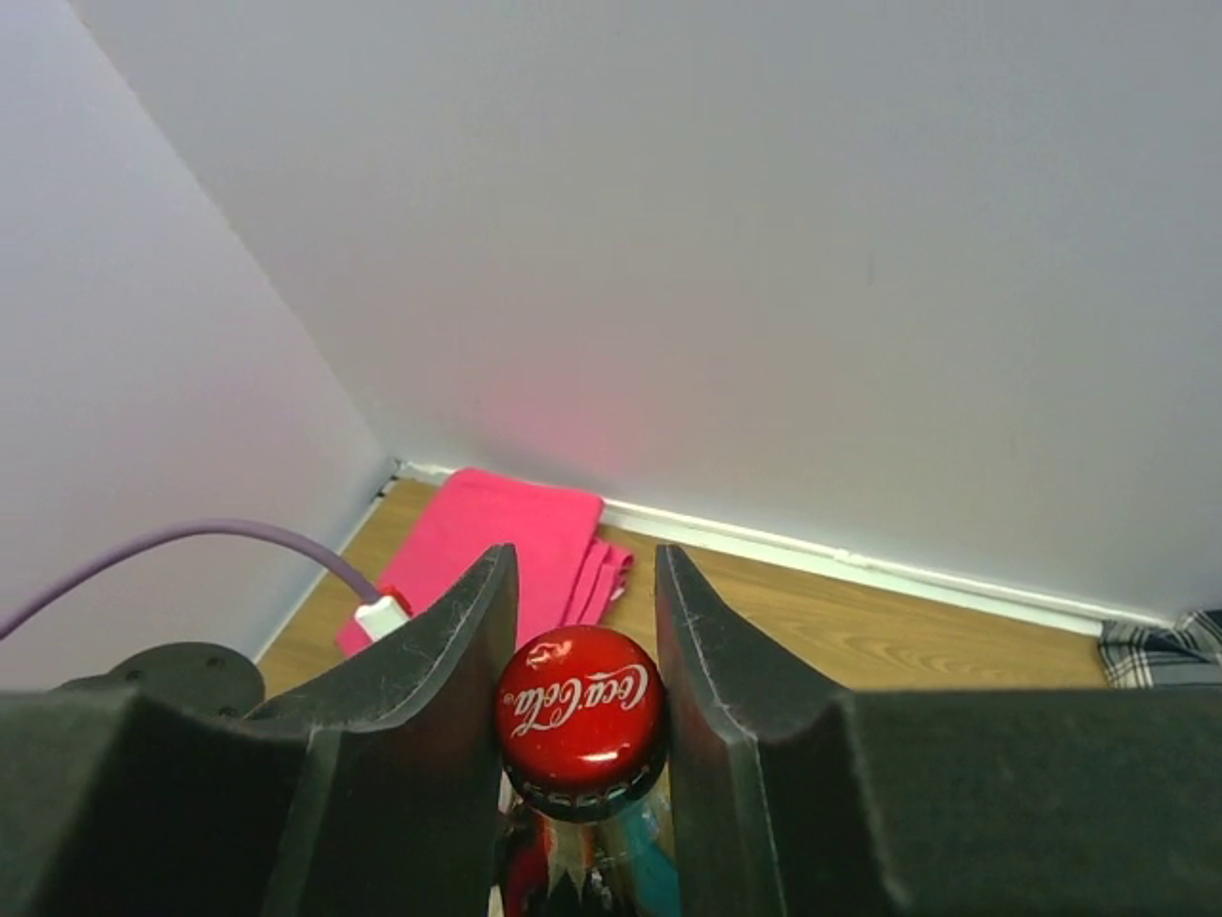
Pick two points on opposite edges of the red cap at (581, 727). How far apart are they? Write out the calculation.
Actual span ≈ 2.8 cm
Edges: (581, 625), (581, 818)
Span in pixels = 818 - 625 = 193 px
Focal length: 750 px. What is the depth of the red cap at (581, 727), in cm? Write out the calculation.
Depth = focal length · actual span / span in pixels = 750 · 2.8 / 193 = 10.9 cm
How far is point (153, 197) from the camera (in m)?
0.719
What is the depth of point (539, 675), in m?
0.113
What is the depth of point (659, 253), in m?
0.587
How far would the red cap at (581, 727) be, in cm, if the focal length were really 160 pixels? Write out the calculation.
Depth = focal length · actual span / span in pixels = 160 · 2.8 / 193 = 2.3 cm
